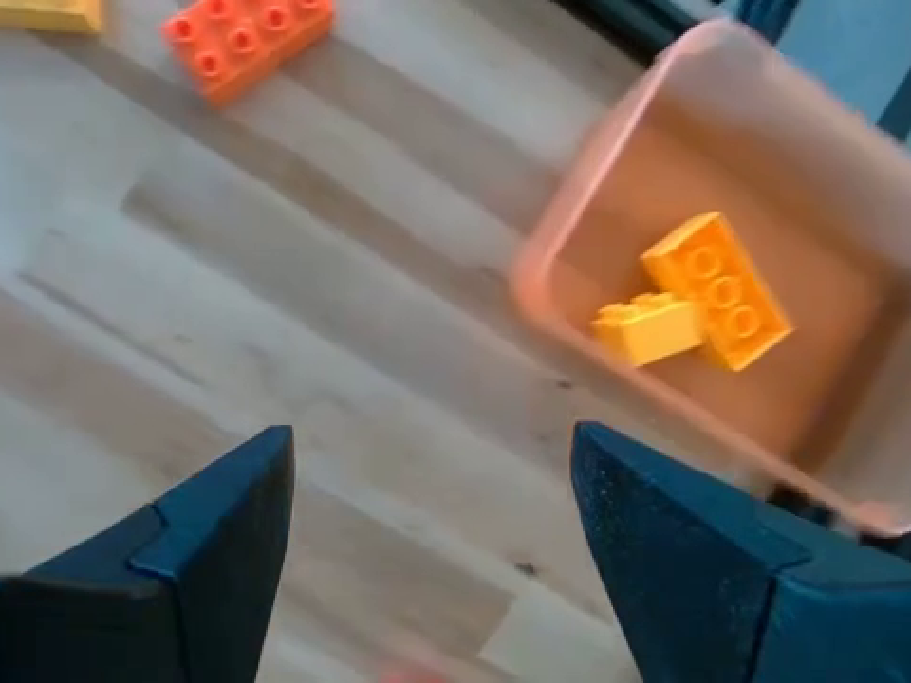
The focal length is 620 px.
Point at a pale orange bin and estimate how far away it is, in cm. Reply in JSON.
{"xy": [750, 190], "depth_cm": 29.6}
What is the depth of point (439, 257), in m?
0.284
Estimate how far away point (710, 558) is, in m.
0.068
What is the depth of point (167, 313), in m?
0.270
